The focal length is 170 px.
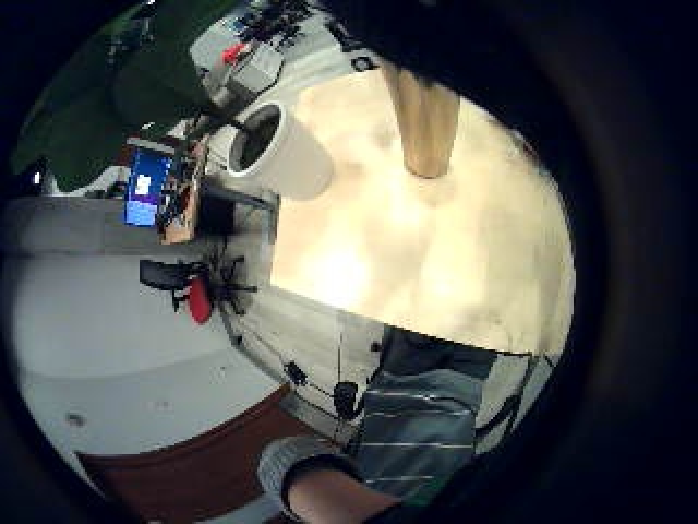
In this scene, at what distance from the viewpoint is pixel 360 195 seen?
381mm

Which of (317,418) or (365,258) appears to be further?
(317,418)

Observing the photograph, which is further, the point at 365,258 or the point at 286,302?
the point at 286,302

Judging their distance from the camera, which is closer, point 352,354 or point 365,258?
point 365,258

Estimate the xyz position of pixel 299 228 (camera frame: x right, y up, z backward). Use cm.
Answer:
(0.2, 11.2, -48.2)

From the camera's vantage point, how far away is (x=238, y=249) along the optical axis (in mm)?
1861

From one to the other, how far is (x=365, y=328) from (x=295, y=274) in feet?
3.118

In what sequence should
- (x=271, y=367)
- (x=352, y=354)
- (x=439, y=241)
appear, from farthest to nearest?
(x=271, y=367) > (x=352, y=354) > (x=439, y=241)

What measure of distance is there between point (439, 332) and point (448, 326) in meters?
0.025

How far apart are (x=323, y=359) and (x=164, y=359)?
1552mm

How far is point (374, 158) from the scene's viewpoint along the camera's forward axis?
1.156 ft

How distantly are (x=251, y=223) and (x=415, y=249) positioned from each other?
1658 millimetres

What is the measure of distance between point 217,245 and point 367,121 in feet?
6.971

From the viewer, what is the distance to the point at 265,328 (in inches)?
67.09

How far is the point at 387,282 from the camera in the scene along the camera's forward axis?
1.181 feet

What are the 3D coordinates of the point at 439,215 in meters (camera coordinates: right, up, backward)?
(0.298, 0.111, -0.284)

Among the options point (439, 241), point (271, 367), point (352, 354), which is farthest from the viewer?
point (271, 367)

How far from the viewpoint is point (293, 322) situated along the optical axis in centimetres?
150.6

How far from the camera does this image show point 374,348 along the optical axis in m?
1.120

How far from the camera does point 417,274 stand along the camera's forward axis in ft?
1.054

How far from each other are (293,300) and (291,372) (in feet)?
2.420

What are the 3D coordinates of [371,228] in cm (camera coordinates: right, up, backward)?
(17.0, 9.1, -37.3)

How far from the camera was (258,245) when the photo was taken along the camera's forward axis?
169.6cm
